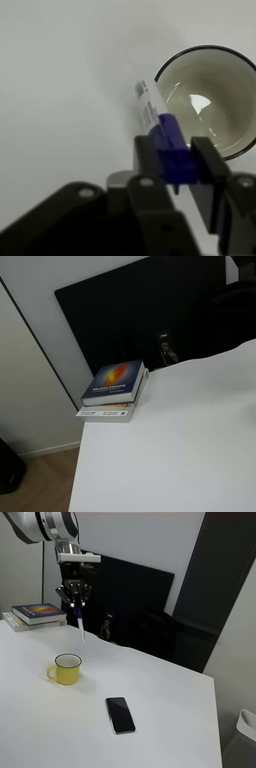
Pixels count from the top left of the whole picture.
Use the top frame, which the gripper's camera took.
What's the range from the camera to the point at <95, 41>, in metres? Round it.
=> 0.44 metres.
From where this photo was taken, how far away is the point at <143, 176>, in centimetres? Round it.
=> 13 centimetres.
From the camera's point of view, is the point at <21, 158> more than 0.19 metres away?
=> Yep.
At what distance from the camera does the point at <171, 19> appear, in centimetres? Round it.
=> 44 centimetres.
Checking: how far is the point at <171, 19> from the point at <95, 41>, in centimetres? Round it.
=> 8 centimetres.
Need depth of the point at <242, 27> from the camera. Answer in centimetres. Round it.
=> 44 centimetres.
